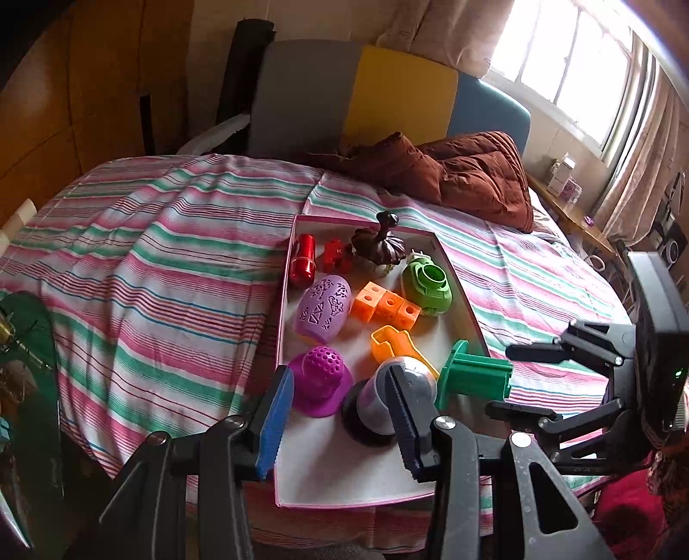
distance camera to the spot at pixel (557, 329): 32.4 centimetres
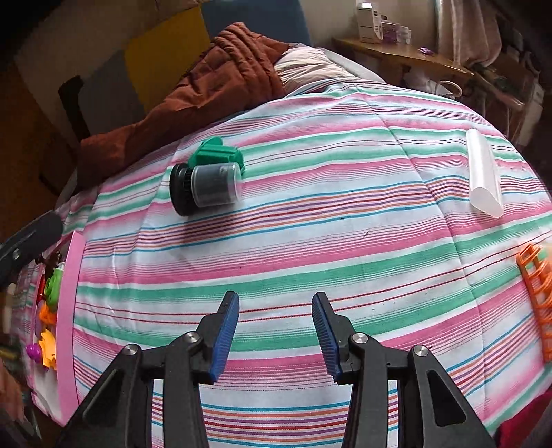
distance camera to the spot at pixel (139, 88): 57.9 centimetres
